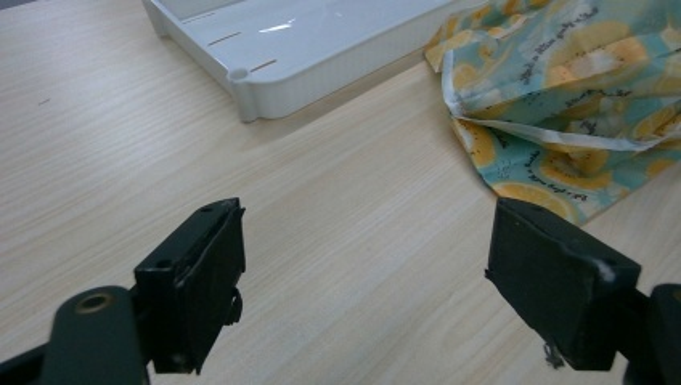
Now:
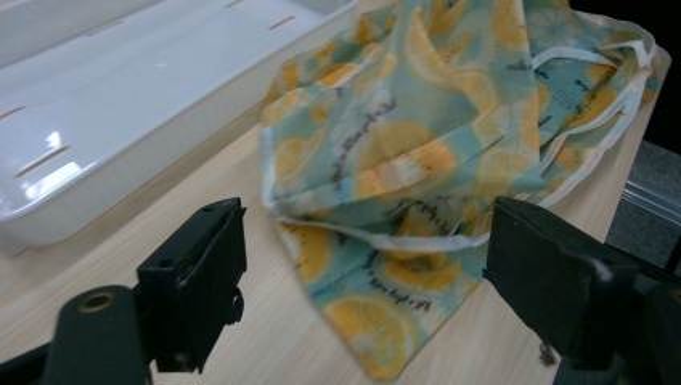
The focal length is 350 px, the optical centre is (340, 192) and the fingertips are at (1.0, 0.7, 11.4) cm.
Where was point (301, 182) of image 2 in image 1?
[489, 82]
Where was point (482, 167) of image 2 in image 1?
[669, 65]
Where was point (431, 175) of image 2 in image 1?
[622, 66]
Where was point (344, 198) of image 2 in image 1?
[533, 88]
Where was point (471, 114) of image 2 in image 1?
[662, 24]
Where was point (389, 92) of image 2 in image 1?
[590, 5]
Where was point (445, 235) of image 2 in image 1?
[611, 136]
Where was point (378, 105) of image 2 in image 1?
[577, 15]
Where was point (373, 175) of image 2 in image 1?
[564, 69]
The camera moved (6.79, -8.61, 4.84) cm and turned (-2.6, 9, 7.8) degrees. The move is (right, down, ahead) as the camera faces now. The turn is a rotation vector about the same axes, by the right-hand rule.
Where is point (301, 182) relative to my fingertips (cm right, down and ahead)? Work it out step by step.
Match in image 1: (489, 82)
Lens distortion: small
Without the rotation = (489, 82) rotated by (2.6, -9, -7.8) degrees = (413, 55)
Shift in y = 55 - 182 = -127 px
Pixels from centre = 55 - 192 = -137 px
Depth = (focal length * move down - pixels from centre * move ahead) / shift = (350 * (-8.61) - (-137) * 4.84) / (-127) = (-3013.5 - (-663.08)) / (-127) = -2350.42 / (-127) = 18.5 cm
Right of the camera = (x - centre x) * depth / focal length = (301 - 340) * 18.5 / 350 = -2.1 cm
Down from the camera = (y - centre y) * depth / focal length = (182 - 192) * 18.5 / 350 = -0.5 cm
Offset = (right, down, depth) - fingertips = (-2.1, -0.5, 18.5) - (1.0, 0.7, 11.4) = (-3.1, -1.2, 7.1) cm
If I closed now, would that point be between the fingertips? no
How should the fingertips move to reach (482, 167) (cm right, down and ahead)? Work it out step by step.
Match in image 1: (669, 65)
Lens distortion: small
Without the rotation = (669, 65) rotated by (2.6, -9, -7.8) degrees = (565, 27)
Shift in y = 27 - 167 = -140 px
Pixels from centre = 27 - 192 = -165 px
Depth = (focal length * move down - pixels from centre * move ahead) / shift = (350 * (-8.61) - (-165) * 4.84) / (-140) = (-3013.5 - (-798.6)) / (-140) = -2214.9 / (-140) = 15.8 cm
Right of the camera = (x - centre x) * depth / focal length = (482 - 340) * 15.8 / 350 = 6.4 cm
Down from the camera = (y - centre y) * depth / focal length = (167 - 192) * 15.8 / 350 = -1.1 cm
Offset = (right, down, depth) - fingertips = (6.4, -1.1, 15.8) - (1.0, 0.7, 11.4) = (5.4, -1.8, 4.4) cm
If I closed now, would that point be between the fingertips? no
